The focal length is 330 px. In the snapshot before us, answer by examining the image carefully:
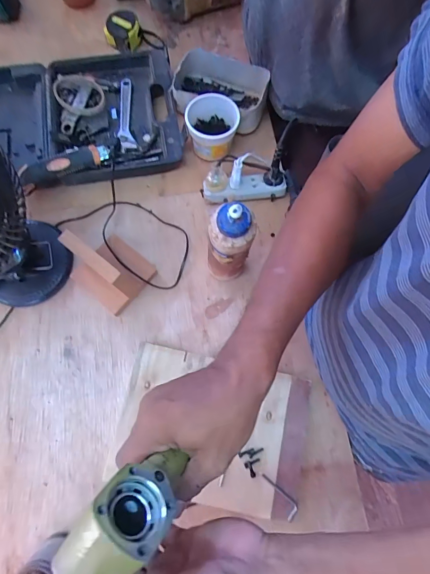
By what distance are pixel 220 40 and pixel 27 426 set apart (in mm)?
837

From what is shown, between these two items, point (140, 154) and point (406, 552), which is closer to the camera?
point (406, 552)

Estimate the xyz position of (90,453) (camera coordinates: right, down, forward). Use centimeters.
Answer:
(-18.8, 25.1, 50.5)

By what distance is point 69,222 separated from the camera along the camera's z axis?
0.595 meters

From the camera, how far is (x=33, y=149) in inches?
24.46

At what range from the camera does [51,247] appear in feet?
1.863

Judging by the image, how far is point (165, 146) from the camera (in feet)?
2.003

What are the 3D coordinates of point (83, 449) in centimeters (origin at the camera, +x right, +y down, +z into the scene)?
(-19.9, 24.6, 50.6)

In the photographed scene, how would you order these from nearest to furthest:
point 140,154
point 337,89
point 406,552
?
1. point 406,552
2. point 337,89
3. point 140,154

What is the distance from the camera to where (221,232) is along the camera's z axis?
1.325ft

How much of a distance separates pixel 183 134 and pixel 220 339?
38.0cm

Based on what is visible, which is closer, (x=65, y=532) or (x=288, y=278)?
(x=288, y=278)

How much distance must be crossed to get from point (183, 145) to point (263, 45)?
0.221 meters

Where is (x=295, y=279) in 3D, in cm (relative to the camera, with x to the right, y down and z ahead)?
(7.2, -0.7, 29.9)

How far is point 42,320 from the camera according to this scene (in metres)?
0.551

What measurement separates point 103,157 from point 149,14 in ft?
1.293

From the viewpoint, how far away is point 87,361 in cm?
54.0

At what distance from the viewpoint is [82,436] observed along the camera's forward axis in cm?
51.1

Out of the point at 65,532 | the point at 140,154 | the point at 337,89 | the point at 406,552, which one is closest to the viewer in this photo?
the point at 406,552

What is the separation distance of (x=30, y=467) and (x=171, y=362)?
0.831 feet

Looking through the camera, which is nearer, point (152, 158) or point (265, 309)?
point (265, 309)

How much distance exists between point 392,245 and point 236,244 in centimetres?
19.1

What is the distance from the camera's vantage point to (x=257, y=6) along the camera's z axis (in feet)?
1.859
